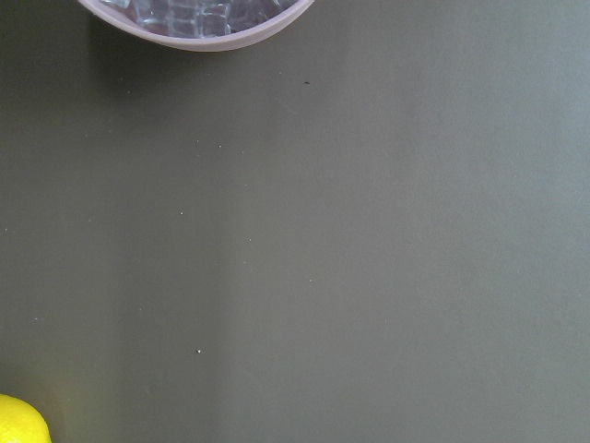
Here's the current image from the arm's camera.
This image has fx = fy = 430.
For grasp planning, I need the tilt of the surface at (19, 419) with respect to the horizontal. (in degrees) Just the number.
84

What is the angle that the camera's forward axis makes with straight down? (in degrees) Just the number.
5

